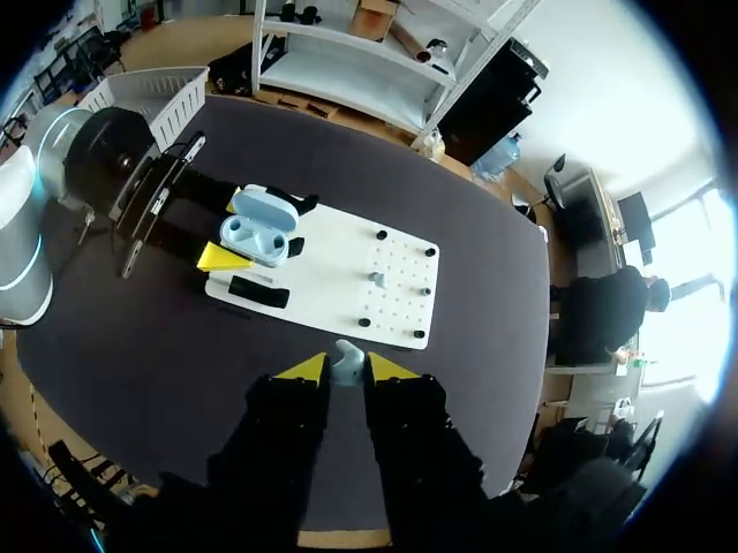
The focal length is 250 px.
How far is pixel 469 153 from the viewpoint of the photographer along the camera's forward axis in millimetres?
1470

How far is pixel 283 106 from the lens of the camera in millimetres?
1219

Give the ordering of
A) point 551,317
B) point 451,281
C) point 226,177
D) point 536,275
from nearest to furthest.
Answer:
point 226,177, point 451,281, point 536,275, point 551,317

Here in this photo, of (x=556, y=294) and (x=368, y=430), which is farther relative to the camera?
(x=556, y=294)

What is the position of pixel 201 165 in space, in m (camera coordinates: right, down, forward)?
(-0.228, -0.154, 0.286)

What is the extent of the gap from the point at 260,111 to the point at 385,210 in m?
0.28

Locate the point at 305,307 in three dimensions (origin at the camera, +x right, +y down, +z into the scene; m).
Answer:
(-0.059, 0.045, 0.282)

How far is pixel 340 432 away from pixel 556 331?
2160mm

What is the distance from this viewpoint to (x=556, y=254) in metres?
1.76

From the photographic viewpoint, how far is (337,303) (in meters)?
0.29

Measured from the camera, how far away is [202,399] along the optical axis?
0.22 m

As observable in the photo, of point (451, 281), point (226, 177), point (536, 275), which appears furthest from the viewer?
point (536, 275)

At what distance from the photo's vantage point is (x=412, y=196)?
1.249 feet

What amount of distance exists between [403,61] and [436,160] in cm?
70.0

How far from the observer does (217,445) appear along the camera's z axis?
20.8 cm

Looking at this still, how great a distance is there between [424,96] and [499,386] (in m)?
1.90

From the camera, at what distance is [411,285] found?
1.089ft

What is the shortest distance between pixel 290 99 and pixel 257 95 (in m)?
0.22

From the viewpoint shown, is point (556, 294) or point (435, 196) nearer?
point (435, 196)

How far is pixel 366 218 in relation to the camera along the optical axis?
343 mm

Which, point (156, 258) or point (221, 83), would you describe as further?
point (221, 83)

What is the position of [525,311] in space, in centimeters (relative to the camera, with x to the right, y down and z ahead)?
(35.0, 8.8, 40.9)

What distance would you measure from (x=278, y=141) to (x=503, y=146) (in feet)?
5.30
